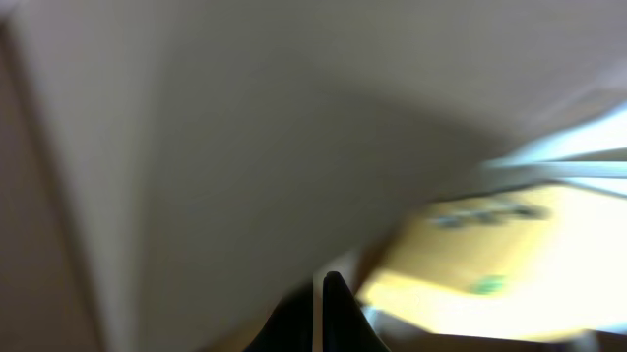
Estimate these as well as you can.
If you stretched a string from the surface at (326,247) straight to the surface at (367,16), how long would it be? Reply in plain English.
I get 111 mm.
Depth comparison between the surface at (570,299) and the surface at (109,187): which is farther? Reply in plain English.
The surface at (109,187), by depth.
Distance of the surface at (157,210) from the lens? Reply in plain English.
The surface at (157,210) sits about 188 mm away.
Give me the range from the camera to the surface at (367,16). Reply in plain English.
Close to 142 mm.
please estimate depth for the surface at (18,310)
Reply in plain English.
Somewhere near 234 mm.
